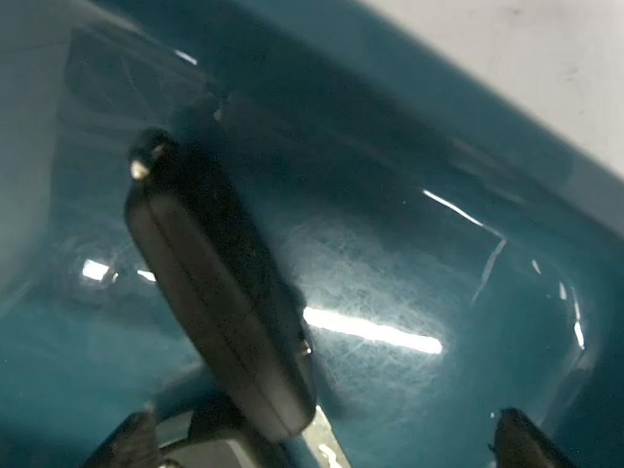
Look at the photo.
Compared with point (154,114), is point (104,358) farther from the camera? yes
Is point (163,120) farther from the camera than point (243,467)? no
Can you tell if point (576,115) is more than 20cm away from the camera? no
